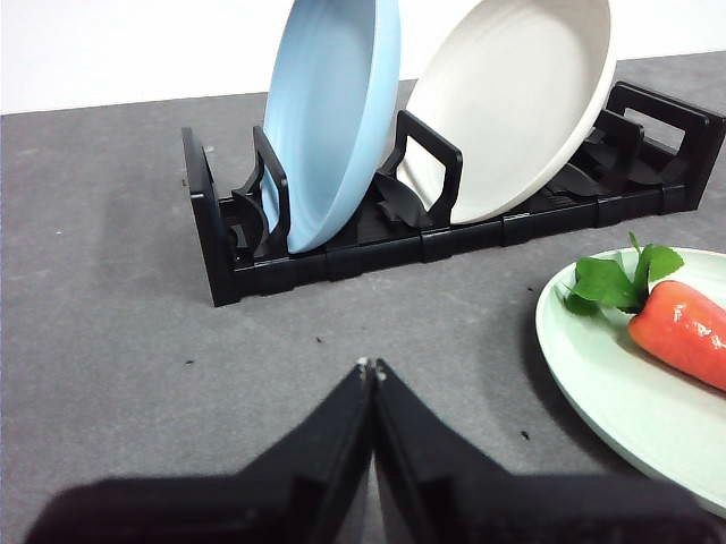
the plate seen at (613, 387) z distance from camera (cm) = 26.5
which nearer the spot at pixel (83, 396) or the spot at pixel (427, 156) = spot at pixel (83, 396)
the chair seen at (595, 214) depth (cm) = no chair in this image
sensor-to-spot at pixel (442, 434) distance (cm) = 9.1
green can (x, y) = no green can visible
